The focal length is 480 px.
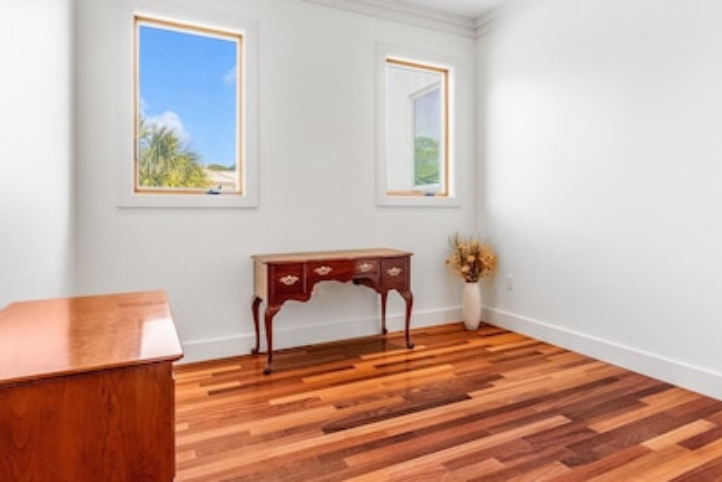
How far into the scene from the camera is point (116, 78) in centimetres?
324

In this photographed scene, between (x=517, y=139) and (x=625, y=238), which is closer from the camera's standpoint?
(x=625, y=238)

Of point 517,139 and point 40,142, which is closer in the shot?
point 40,142

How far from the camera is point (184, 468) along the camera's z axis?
2.13m

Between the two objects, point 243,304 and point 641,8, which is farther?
point 243,304

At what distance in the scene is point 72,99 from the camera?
3088 mm

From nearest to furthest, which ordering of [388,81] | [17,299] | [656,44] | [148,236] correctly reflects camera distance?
[17,299]
[656,44]
[148,236]
[388,81]

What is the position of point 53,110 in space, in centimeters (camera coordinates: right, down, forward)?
(-151, -66, 254)

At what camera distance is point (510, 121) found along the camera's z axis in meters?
3.98

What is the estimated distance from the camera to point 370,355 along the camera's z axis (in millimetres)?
3534

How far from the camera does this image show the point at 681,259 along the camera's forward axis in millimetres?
2667

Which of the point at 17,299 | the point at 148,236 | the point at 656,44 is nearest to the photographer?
the point at 17,299

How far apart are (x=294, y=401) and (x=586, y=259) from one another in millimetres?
2196

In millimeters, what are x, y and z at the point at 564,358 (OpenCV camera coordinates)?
(1448, 824, 3293)

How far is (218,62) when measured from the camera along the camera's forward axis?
3572 mm

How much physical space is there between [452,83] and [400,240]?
5.06ft

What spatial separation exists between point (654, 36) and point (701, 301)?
5.36 feet

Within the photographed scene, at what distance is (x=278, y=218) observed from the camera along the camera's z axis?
146 inches

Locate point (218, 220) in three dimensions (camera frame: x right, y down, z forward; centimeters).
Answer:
(-99, -16, 356)

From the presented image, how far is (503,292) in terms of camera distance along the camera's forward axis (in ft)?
13.7

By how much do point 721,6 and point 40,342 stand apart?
3.33m

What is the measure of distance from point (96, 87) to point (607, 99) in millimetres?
3362

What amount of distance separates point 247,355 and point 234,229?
91cm
